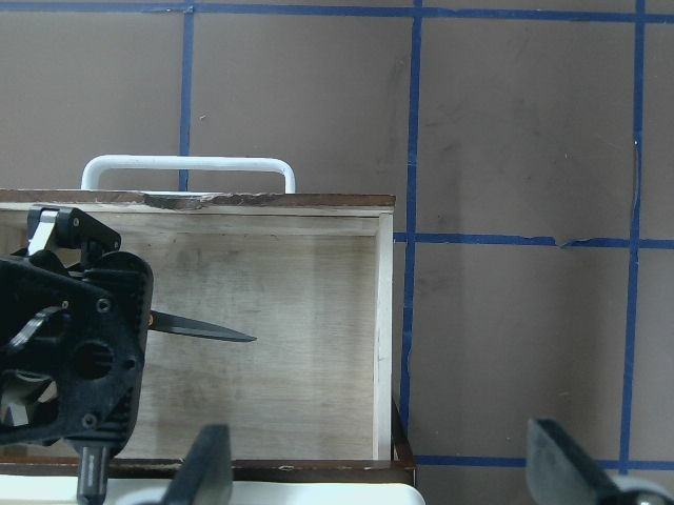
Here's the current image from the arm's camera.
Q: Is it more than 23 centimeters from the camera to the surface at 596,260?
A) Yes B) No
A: A
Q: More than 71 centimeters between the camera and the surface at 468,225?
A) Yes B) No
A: B
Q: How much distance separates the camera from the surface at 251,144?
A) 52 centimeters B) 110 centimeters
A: A
